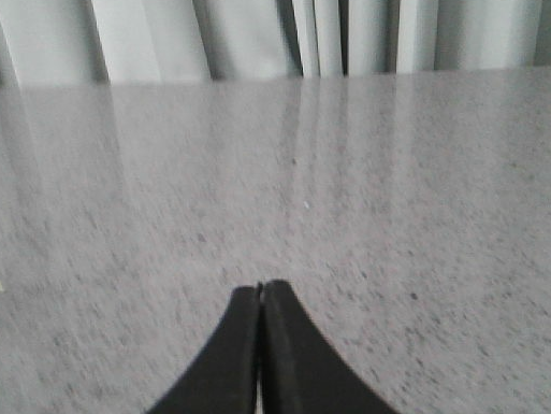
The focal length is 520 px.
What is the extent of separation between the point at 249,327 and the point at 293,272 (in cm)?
19.0

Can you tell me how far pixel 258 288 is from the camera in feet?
0.357

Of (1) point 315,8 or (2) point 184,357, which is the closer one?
(2) point 184,357

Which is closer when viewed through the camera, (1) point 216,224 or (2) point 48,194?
(1) point 216,224

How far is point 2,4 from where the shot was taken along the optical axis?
2.024 ft

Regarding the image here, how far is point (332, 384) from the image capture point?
76 millimetres

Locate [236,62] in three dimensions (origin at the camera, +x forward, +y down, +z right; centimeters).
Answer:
(68.1, -18.9, -5.1)

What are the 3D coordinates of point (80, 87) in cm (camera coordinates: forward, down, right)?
(64.7, -14.9, -24.4)

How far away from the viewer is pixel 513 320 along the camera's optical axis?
0.796ft

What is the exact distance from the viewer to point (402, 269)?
0.280 metres

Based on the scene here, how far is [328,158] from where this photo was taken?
0.415 metres

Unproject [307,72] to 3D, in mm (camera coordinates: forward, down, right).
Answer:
(657, -169, 41)

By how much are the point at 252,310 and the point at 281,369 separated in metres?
0.020

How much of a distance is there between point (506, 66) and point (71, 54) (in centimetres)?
53.4

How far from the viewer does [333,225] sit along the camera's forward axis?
323 mm

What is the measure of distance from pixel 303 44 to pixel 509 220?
1.315 feet

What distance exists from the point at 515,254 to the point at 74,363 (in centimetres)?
22.6

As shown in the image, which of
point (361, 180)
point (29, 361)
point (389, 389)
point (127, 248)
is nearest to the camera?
point (389, 389)

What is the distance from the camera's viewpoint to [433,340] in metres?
0.234

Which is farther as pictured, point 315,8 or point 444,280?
point 315,8

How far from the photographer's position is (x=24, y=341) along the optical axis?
0.810ft

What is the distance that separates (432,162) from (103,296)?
254 mm

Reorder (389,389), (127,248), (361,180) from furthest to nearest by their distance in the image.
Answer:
(361,180) → (127,248) → (389,389)
